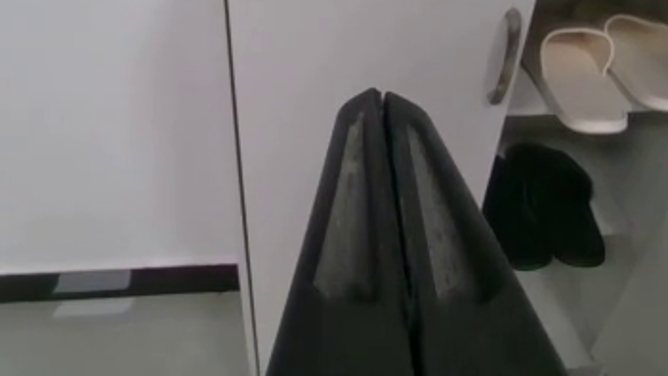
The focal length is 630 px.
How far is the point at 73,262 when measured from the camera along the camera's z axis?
1.212 m

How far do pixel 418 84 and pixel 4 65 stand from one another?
64.2cm

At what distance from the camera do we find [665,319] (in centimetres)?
91.1

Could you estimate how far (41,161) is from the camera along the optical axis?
1.017m

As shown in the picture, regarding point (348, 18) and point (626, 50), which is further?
point (626, 50)

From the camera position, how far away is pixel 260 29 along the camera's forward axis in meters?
0.501

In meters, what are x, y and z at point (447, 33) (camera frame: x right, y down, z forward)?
(0.102, -0.139, 0.542)

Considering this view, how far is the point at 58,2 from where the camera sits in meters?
0.820

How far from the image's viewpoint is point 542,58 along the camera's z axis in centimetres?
76.4

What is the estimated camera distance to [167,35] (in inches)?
34.50

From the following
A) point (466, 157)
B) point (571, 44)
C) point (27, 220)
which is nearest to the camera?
point (466, 157)

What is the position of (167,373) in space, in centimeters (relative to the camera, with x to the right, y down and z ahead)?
(-31.4, 34.6, 118.6)

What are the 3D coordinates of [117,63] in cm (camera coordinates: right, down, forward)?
(-32.1, -18.5, 89.9)

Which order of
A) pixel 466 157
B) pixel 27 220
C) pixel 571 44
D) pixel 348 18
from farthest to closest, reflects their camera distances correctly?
pixel 27 220 → pixel 571 44 → pixel 466 157 → pixel 348 18

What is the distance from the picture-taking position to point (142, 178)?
42.32 inches

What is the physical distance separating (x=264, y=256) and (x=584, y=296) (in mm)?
629

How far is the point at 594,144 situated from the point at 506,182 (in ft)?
0.672

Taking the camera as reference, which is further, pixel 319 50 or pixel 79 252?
pixel 79 252

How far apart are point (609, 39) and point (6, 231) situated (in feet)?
3.447

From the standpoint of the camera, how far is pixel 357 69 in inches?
21.68

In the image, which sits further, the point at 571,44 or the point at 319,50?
the point at 571,44

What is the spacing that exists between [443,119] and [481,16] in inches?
4.54

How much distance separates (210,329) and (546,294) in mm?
653
